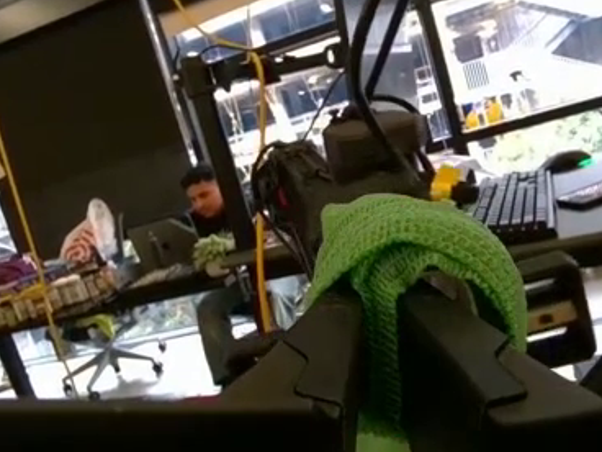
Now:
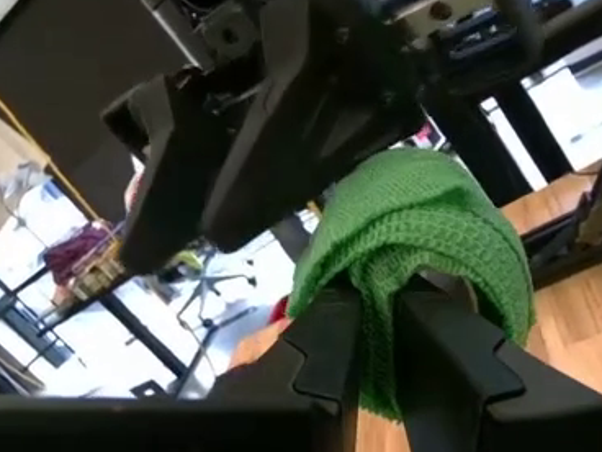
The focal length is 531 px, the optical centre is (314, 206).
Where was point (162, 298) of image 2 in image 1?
[59, 354]
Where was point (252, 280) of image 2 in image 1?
[158, 367]
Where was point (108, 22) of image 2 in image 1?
[121, 75]
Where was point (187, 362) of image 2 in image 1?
hidden
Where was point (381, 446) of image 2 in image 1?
out of view
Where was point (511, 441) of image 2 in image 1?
on the gripper
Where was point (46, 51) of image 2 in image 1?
[50, 77]
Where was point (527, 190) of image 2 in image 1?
hidden
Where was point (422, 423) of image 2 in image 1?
on the gripper
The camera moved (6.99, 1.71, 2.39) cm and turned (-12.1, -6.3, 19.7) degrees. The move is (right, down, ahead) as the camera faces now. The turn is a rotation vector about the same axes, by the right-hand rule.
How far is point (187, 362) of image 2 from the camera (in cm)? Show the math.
Match in image 1: hidden, so can't triangulate
Estimated depth ~ 317.8 cm
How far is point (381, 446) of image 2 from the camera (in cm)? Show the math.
Match in image 1: out of view, so can't triangulate
Estimated depth ~ 48.8 cm
